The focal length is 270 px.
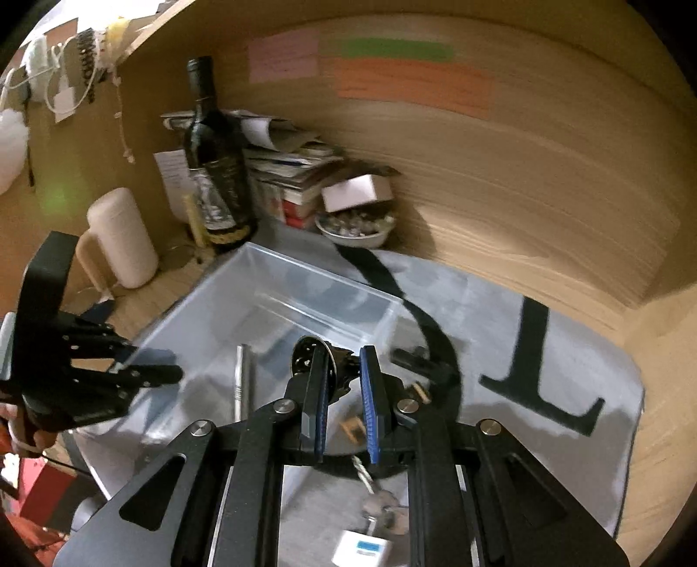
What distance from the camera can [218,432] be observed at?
0.067 metres

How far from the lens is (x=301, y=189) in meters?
0.329

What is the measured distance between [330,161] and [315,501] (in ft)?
1.239

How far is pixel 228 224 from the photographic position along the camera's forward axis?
314 millimetres

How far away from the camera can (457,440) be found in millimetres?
63

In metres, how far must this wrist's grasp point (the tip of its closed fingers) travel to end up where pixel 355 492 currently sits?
0.128

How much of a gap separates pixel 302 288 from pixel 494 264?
0.280 meters

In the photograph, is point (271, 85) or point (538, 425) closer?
point (538, 425)

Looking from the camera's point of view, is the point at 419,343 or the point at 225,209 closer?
the point at 419,343

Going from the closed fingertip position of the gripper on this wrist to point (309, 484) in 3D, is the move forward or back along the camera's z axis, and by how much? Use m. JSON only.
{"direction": "forward", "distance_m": 0.043}

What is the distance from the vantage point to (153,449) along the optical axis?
0.176 meters

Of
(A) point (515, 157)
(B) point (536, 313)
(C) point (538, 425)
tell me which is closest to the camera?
(C) point (538, 425)

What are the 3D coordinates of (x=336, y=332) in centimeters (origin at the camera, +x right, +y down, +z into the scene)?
(-0.6, 4.3, 27.1)

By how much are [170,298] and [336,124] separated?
1.157 feet

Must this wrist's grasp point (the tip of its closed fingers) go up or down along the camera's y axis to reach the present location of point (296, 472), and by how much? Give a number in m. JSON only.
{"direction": "down", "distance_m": 0.110}

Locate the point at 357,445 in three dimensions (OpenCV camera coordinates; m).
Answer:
(0.013, 0.128, 0.195)

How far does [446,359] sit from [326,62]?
0.415m

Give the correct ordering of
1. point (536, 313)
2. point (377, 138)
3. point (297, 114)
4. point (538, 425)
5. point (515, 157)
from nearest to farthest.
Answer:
point (538, 425) → point (515, 157) → point (536, 313) → point (377, 138) → point (297, 114)

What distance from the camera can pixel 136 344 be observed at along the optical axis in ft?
0.855

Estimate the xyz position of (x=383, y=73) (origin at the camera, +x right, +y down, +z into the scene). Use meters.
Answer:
(0.053, -0.279, 0.263)

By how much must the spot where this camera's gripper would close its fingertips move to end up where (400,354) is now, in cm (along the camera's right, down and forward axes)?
(5.5, 2.6, 12.1)

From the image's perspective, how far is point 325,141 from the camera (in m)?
0.374

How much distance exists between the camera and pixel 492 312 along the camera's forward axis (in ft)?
0.940

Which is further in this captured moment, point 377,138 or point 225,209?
point 377,138

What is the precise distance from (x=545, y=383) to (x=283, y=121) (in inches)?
18.10

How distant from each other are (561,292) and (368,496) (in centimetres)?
37.2

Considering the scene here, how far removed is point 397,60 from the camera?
0.790 feet
